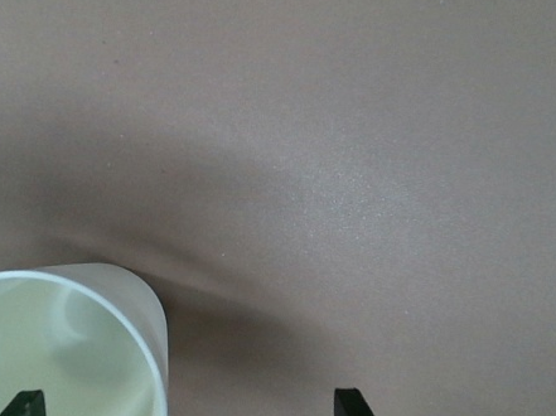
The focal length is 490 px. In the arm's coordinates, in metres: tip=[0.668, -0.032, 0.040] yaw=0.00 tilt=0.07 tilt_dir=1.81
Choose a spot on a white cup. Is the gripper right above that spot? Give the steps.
White cup: pixel (76, 332)
Where the gripper would land: (195, 356)
Gap right in the image ≈ -0.050 m
Gap up in the image ≈ 0.011 m
Image right, in the arm's axes = (cos(yaw), sin(yaw)) = (cos(0.00), sin(0.00)) = (1.000, 0.000)
Image up, in the arm's axes = (-sin(yaw), cos(yaw)) = (0.000, 1.000)
Move = gap right * image right + gap up * image up = -0.050 * (1.000, 0.000) + 0.011 * (0.000, 1.000) = (-0.050, 0.011) m
New position = tip + move = (0.668, -0.032) + (-0.050, 0.011) = (0.618, -0.021) m
Distance to move = sqrt((-0.050)^2 + 0.011^2) = 0.051 m
Lined up (within 0.02 m)? 0.051 >= 0.02, so no
